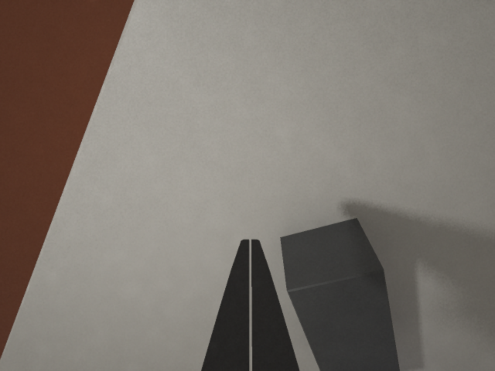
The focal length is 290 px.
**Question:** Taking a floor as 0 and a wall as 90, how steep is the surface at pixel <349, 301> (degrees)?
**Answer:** 0

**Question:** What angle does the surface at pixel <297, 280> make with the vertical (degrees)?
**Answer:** 0

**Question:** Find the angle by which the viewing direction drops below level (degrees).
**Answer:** 60

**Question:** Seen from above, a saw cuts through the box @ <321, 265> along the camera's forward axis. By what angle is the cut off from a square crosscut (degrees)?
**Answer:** 71

